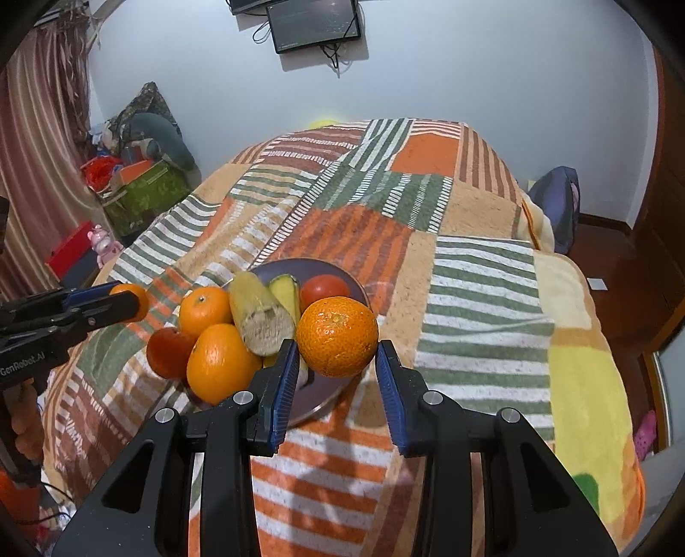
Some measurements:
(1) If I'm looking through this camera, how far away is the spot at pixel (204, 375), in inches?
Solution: 6.6 inches.
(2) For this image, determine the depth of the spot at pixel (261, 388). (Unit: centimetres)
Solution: 8.2 centimetres.
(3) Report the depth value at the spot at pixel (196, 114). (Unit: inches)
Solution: 45.0 inches.
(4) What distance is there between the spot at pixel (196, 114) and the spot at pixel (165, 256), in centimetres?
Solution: 130.5 centimetres.
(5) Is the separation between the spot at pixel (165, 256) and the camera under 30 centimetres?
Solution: Nope.
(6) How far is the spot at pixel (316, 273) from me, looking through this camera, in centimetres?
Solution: 27.6 centimetres.
